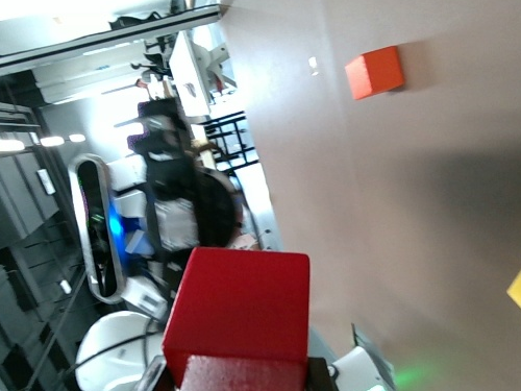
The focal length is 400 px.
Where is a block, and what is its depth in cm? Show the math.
Position in the image: (241, 315)
Edge pixels: (165, 328), (308, 337)
Apparent span = sqrt((308 - 165)^2 + (337 - 328)^2) = 143 px
Physical span: about 5.0 cm
Distance from the camera = focal length * physical span / apparent span = 400 * 5.0 / 143 = 14.0 cm
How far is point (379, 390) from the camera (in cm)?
94.3
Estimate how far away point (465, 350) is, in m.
0.583
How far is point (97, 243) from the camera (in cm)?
29.5
